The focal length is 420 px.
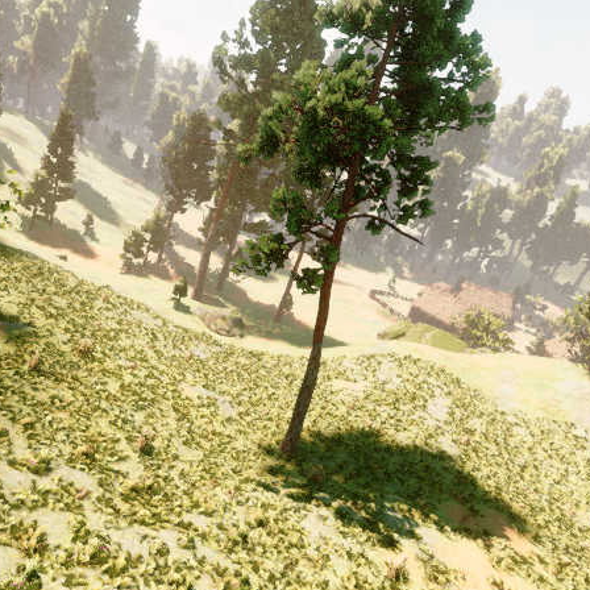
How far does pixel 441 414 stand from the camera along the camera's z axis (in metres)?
30.6

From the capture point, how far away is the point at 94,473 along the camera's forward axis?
12.2 m

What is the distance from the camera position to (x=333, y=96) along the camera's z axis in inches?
511

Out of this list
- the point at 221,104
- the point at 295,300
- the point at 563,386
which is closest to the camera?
the point at 563,386

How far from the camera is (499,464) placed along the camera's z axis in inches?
993

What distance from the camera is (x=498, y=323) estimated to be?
6173cm

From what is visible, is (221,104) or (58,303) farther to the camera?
(221,104)

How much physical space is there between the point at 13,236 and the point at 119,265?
1322 centimetres

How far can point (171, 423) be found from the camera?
58.0 ft

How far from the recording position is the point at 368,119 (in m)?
13.7

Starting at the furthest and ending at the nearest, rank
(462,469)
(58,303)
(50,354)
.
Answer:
(58,303) → (462,469) → (50,354)

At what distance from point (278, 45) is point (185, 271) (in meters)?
36.7

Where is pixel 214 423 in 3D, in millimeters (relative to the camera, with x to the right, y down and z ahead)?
(-3818, 5930, 19529)

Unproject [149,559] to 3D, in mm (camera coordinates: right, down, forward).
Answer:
(-3354, 6018, 9616)

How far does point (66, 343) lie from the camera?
18097 mm

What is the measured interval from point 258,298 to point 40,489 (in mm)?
61688

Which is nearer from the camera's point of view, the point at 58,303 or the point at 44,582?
the point at 44,582

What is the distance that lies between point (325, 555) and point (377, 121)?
524 inches

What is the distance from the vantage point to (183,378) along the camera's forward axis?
79.2 ft

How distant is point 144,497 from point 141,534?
5.47 ft

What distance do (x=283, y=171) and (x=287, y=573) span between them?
4851cm

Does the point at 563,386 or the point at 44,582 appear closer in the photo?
the point at 44,582

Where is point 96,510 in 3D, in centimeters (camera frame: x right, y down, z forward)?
(-510, 550, 1065)
